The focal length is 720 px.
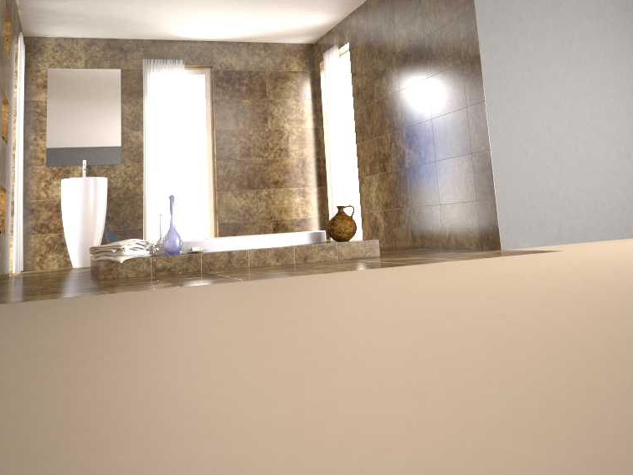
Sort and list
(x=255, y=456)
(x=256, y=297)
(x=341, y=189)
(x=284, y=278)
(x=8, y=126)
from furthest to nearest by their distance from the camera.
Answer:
(x=341, y=189) > (x=8, y=126) > (x=284, y=278) > (x=256, y=297) > (x=255, y=456)

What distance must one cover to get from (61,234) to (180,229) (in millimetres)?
1229

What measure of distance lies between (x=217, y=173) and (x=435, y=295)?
6.18 metres

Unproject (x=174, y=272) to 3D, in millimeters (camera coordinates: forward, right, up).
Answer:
(5121, -959, -222)

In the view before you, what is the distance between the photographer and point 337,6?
727 centimetres

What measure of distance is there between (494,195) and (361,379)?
4.15 metres

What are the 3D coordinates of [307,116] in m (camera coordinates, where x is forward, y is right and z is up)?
(8.78, -0.11, 1.46)

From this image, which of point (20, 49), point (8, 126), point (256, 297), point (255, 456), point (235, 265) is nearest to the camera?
point (255, 456)

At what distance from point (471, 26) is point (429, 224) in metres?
1.78

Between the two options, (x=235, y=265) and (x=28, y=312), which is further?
(x=235, y=265)

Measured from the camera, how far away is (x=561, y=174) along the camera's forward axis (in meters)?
5.40

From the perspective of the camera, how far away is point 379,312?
7.09 feet

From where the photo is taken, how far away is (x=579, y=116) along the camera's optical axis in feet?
17.9

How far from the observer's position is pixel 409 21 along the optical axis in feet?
20.4

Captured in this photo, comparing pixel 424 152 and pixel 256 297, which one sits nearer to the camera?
pixel 256 297

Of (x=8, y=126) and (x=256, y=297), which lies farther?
(x=8, y=126)

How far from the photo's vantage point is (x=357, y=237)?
340 inches

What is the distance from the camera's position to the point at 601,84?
554cm

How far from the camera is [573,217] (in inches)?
213

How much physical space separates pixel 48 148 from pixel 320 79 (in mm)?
3158

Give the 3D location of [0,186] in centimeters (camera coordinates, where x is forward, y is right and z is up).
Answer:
(569, -242, 40)

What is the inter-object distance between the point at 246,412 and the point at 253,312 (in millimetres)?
1287

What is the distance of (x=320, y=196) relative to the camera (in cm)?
883
